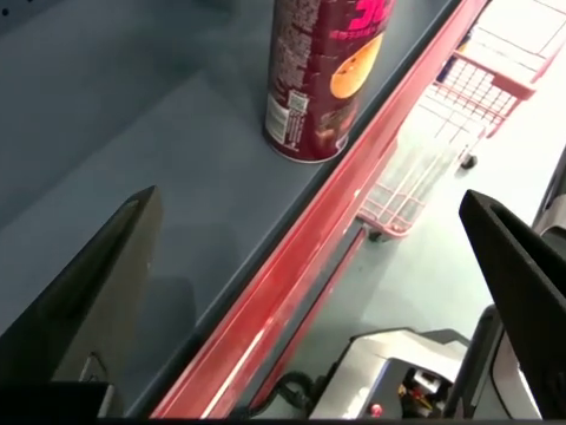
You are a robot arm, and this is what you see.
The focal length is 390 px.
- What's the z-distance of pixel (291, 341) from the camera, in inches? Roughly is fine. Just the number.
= 41
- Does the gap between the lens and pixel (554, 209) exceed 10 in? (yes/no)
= yes
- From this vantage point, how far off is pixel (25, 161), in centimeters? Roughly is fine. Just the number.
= 26
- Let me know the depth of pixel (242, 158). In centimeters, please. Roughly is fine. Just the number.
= 28
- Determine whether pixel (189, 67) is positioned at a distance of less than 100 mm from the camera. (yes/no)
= no
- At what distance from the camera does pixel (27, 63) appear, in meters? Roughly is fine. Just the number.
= 0.30
